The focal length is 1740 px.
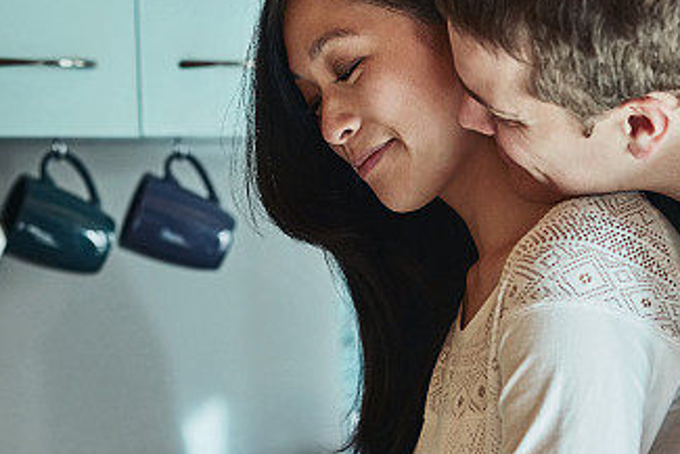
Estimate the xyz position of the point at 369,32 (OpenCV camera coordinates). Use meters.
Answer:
(0.02, -0.14, 1.25)

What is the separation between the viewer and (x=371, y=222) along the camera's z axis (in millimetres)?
1448

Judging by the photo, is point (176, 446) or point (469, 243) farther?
point (176, 446)

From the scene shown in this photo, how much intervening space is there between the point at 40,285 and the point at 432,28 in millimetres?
1290

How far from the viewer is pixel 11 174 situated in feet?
7.83

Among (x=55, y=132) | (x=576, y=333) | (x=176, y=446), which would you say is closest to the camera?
(x=576, y=333)

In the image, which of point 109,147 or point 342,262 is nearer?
point 342,262

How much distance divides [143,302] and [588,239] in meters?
1.47

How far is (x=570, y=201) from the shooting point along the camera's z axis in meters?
1.13

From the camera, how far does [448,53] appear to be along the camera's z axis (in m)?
1.25

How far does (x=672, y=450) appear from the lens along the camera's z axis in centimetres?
110

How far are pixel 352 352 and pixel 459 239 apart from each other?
1.12 m

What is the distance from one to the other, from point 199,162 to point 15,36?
44cm

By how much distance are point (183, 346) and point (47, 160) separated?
0.34 m

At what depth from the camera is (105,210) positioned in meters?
2.45

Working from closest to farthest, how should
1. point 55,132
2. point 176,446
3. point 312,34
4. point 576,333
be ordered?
1. point 576,333
2. point 312,34
3. point 55,132
4. point 176,446

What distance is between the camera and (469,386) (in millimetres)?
1150

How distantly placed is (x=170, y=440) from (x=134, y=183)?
0.37 m

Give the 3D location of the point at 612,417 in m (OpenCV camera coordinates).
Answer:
(0.16, 0.11, 1.00)

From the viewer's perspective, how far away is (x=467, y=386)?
3.79 feet

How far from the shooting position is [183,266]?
7.82 feet

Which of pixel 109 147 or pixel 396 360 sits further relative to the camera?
pixel 109 147

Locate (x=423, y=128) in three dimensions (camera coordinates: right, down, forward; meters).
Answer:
(0.06, -0.07, 1.24)
